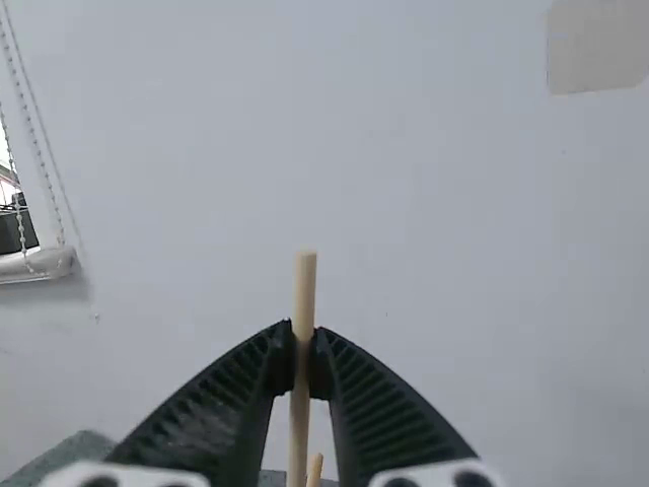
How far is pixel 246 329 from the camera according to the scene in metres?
0.486

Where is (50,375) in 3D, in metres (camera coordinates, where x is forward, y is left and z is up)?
(0.659, 0.409, -0.189)

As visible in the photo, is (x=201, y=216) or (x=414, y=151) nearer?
(x=414, y=151)

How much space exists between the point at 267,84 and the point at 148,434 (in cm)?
34.9

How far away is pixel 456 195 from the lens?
35.5 centimetres

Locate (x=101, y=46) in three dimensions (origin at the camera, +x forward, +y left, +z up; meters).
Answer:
(0.441, 0.224, 0.191)

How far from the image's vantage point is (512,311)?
36.9 cm

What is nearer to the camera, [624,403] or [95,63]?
[624,403]

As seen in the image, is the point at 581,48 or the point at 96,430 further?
the point at 96,430

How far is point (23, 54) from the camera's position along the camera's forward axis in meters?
0.483

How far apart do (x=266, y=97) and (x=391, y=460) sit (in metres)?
0.357

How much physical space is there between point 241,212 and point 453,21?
245mm

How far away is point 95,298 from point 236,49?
14.17 inches

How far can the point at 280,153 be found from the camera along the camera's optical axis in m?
0.404

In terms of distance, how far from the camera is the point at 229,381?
9.5cm

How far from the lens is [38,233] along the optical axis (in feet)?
1.840

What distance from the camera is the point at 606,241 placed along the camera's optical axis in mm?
324
